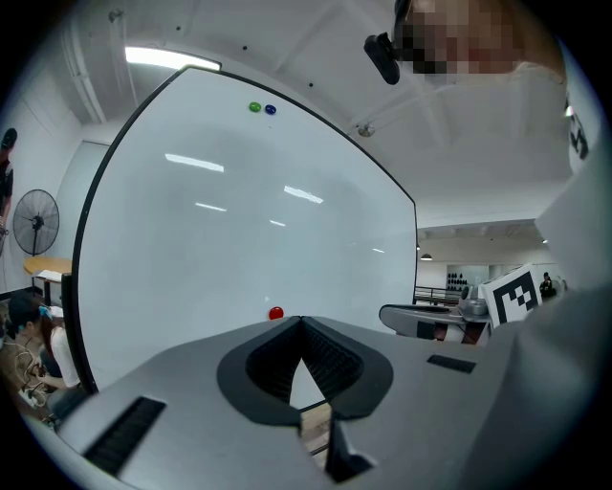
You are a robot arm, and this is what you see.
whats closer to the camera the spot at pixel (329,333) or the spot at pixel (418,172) the spot at pixel (329,333)
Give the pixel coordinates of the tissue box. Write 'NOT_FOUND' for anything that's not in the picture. NOT_FOUND
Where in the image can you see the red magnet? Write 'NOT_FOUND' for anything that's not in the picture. (276,313)
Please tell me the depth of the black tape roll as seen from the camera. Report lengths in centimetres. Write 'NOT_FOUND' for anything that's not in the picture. NOT_FOUND
